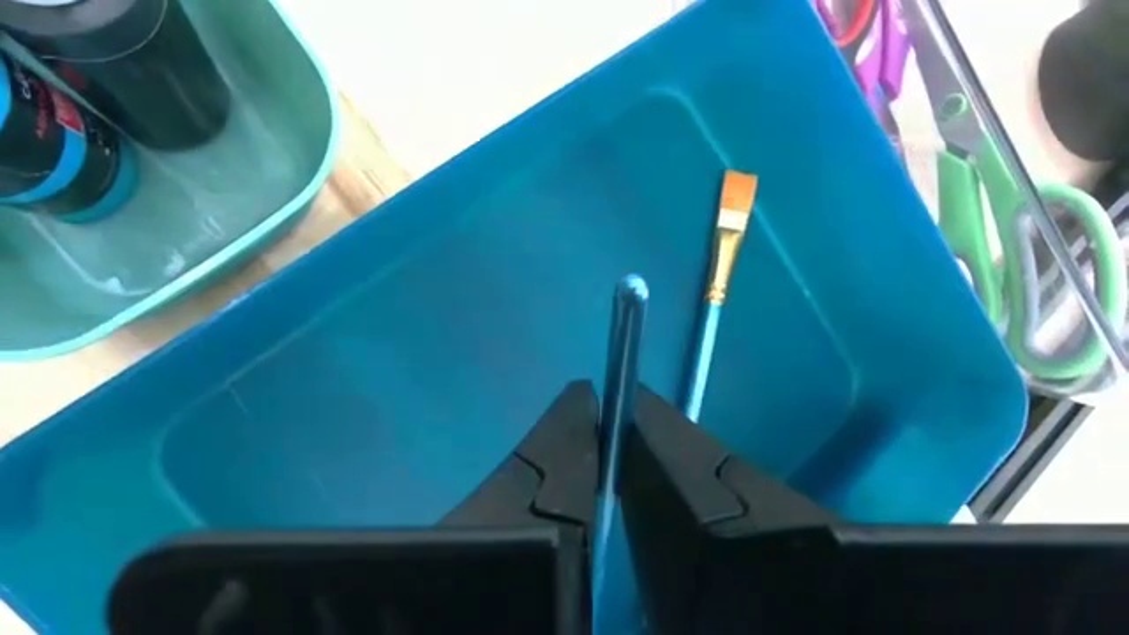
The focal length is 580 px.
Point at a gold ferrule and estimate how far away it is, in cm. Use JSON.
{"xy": [727, 246], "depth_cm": 23.6}
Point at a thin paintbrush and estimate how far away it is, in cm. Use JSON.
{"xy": [738, 186], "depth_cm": 23.9}
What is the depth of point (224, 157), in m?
0.19
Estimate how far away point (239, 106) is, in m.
0.19
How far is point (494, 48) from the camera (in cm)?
21.7
